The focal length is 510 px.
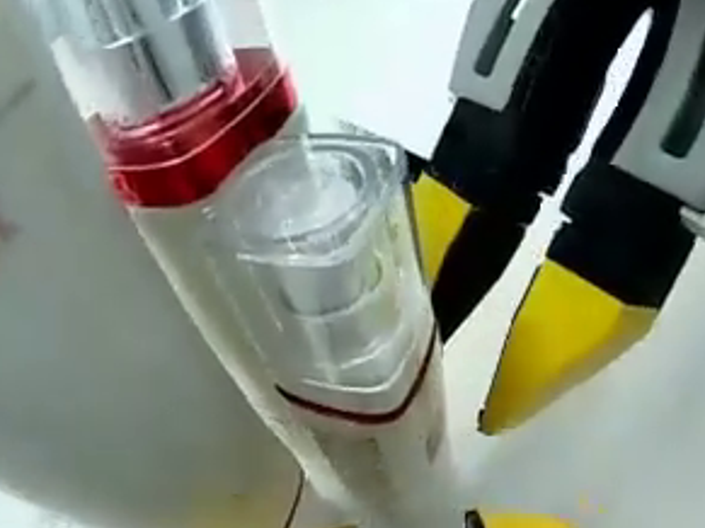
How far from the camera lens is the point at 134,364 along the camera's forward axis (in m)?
0.077

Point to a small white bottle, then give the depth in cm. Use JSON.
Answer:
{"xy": [335, 294], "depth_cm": 6.8}

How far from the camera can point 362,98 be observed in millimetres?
344

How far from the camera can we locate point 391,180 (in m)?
0.070

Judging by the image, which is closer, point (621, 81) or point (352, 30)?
point (621, 81)

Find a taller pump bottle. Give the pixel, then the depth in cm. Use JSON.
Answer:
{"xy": [156, 37], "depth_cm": 7.2}

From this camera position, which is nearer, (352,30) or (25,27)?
(25,27)

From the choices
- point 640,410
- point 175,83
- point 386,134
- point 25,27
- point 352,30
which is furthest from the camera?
point 352,30

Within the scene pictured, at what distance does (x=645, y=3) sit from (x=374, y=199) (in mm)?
99

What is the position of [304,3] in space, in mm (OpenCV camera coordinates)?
(-63, -310, 556)

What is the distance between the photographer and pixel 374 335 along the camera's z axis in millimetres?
75

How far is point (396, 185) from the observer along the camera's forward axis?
2.79 inches

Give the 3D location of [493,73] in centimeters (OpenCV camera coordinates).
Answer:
(3.3, -4.6, 11.5)

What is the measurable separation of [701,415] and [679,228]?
111 mm

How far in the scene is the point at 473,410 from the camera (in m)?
0.171

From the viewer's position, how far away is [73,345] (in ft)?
0.213

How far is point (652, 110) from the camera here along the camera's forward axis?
82 mm

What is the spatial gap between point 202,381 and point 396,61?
34.5cm

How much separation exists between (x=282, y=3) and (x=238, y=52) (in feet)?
1.874
